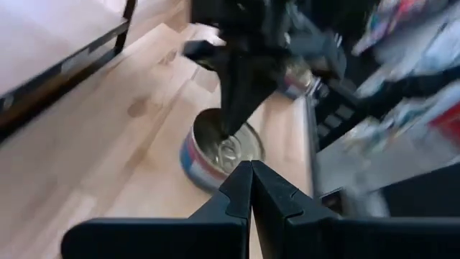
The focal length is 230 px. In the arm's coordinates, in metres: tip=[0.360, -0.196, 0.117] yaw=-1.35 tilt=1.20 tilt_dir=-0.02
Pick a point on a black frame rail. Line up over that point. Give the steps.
Black frame rail: at (11, 98)
Going straight down, the gripper lands at: (164, 249)
Error right in the image ~ -0.134 m
Error up in the image ~ 0.063 m
Image right, in the arm's axes = (cos(yaw), sin(yaw)) = (cos(-1.35), sin(-1.35)) = (0.219, -0.976)
Image up, in the arm's axes = (-sin(yaw), cos(yaw)) = (0.976, 0.219)
Move = error right * image right + error up * image up = -0.134 * (0.219, -0.976) + 0.063 * (0.976, 0.219) = (0.032, 0.145) m
Target = tip + move = (0.360, -0.196) + (0.032, 0.145) = (0.392, -0.051) m
Length of the move = sqrt(0.032**2 + 0.145**2) = 0.148 m
Lined up before the move (within 0.02 m)? 0.148 >= 0.02, so no
